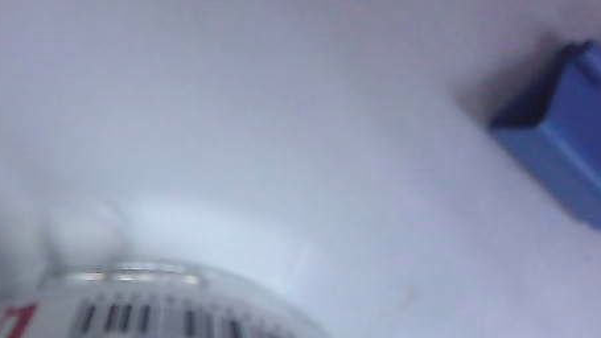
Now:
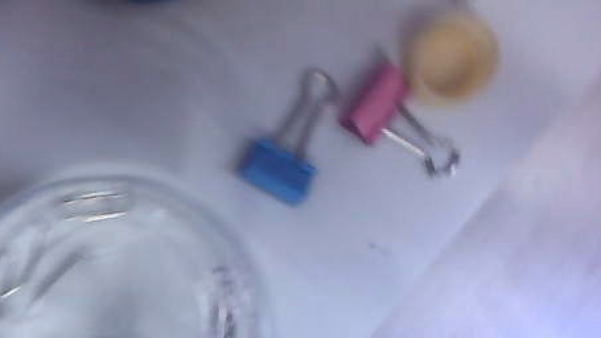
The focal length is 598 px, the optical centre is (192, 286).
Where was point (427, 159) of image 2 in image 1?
out of view
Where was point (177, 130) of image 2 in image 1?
[405, 14]
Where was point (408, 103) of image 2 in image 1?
out of view
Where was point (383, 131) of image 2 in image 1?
out of view
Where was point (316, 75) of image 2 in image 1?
out of view
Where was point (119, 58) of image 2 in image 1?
out of view
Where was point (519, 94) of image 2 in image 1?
out of view
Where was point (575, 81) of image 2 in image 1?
out of view
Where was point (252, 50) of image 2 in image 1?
out of view
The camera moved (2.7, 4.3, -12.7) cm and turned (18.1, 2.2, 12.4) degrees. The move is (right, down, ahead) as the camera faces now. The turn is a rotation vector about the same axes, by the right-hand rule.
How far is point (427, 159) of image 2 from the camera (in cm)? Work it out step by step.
In image 1: out of view, so can't triangulate
Estimated depth ≈ 23.5 cm
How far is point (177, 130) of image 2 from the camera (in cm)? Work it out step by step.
In image 1: (405, 14)
Lens distortion: small
Without the rotation = (405, 14) rotated by (-18.1, -2.2, -12.4) degrees = (324, 188)
Parallax in x = 324 - 177 = 147 px
Pixels from centre = 324 - 192 = 132 px
Depth = (focal length · move right - pixels from centre · move ahead) / parallax = (598 · 2.7 - 132 · (-12.7)) / 147 = (1614.6 - (-1676.4)) / 147 = 3291 / 147 = 22.4 cm
